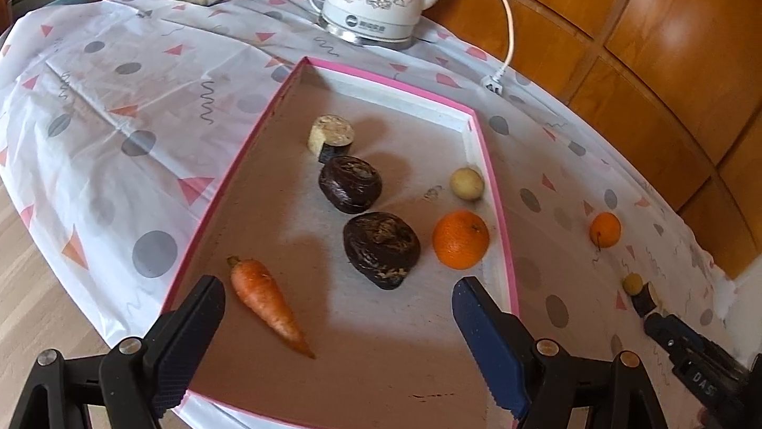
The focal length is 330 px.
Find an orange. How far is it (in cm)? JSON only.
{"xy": [461, 236], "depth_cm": 18.7}
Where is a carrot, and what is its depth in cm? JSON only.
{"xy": [254, 284], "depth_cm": 15.1}
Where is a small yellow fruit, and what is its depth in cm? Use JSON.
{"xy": [467, 184], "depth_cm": 24.5}
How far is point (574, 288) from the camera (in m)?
0.226
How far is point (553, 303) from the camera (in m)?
0.209
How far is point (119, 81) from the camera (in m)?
0.266
